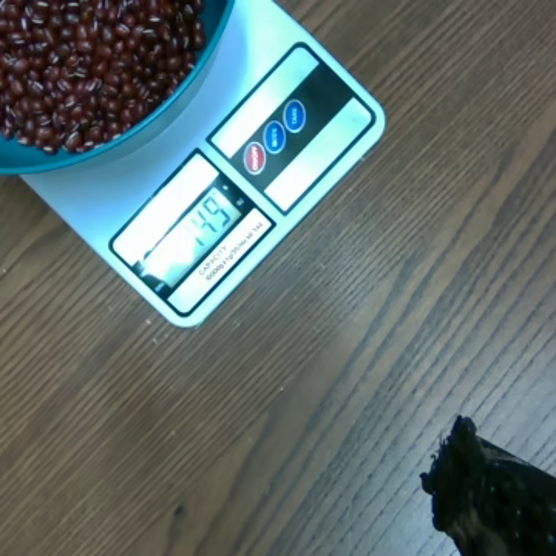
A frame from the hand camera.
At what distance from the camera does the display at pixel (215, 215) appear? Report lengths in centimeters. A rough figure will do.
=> 25 cm
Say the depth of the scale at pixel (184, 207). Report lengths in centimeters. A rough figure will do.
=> 25 cm
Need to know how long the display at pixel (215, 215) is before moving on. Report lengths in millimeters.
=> 53 mm
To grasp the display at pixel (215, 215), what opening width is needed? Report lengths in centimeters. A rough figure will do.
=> 2 cm
